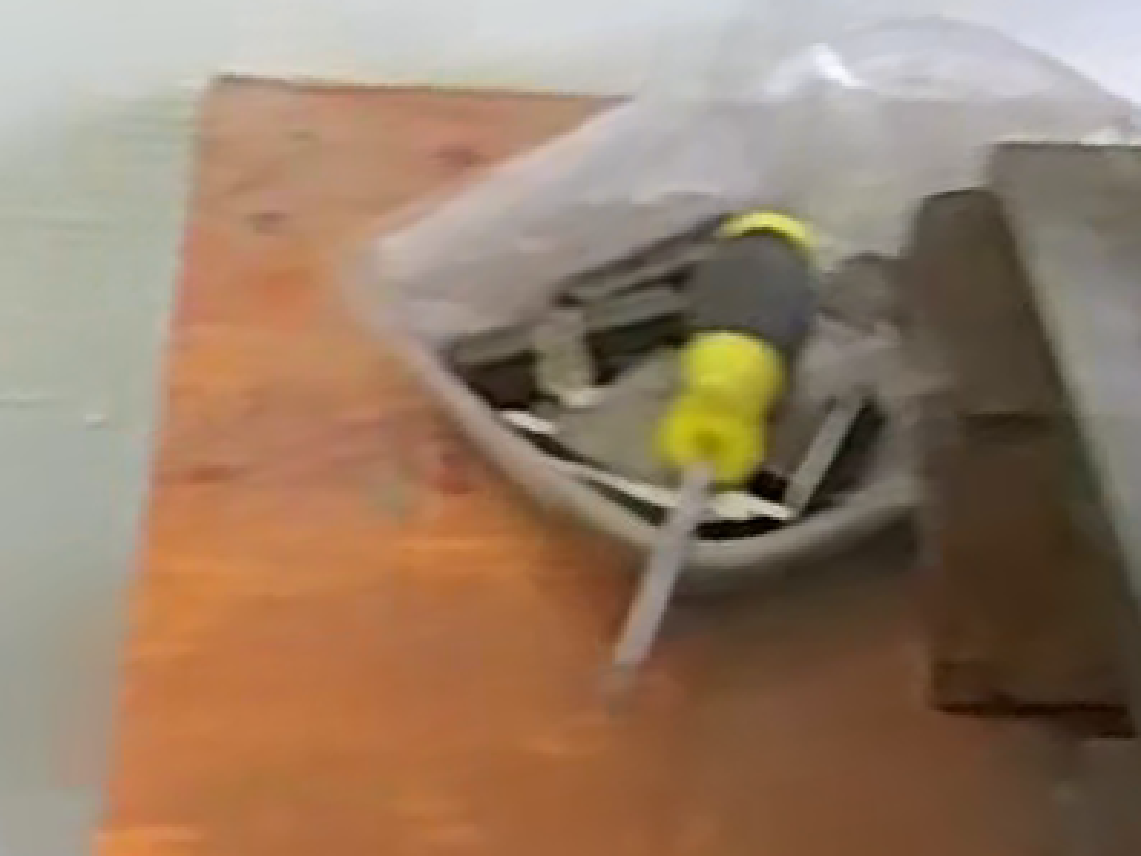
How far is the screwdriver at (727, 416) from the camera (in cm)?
49.5
